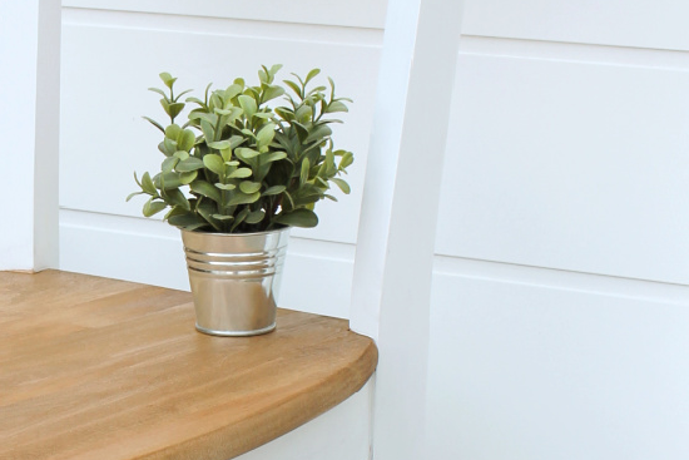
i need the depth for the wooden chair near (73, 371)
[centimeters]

Roughly 145.1 centimeters from the viewpoint.

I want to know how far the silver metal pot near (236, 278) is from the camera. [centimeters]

It's about 150.3 centimeters away.

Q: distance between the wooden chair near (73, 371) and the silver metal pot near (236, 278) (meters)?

About 0.123 meters.

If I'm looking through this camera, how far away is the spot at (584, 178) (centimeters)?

The camera is 165.9 centimeters from the spot at (584, 178).

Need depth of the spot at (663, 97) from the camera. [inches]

Close to 63.8 inches.

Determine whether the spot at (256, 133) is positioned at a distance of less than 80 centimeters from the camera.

no

